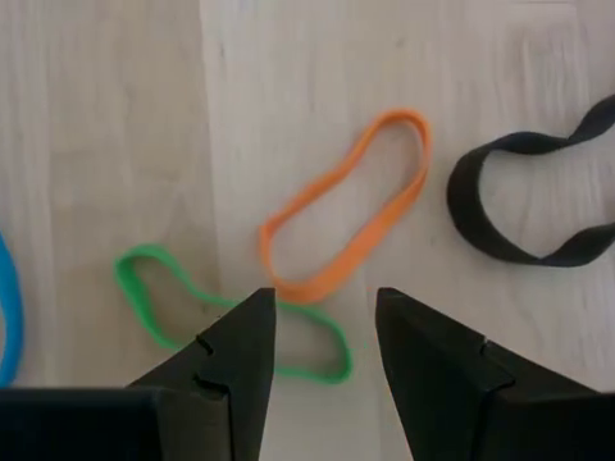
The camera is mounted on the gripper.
Operator: Judging from the image, how far is the surface at (98,223) from the surface at (159,94) in cm?
Robot: Approx. 4.5 cm
Operator: I need to know: is the surface at (555,301) nearer the camera than the surface at (159,94) is?
Robot: No
Operator: Is the surface at (223,255) farther from the camera than the surface at (420,54), or is it the other way around?
Robot: The surface at (420,54)
Operator: Please report the distance between the lens and the surface at (48,217). (in cm)
Robot: Approx. 11.9 cm
Operator: Along the viewing direction, how far away is the surface at (227,26) in cm?
Robot: Approx. 13.6 cm
Operator: Estimate depth: the surface at (98,223). (in cm)
Robot: Approx. 12.2 cm
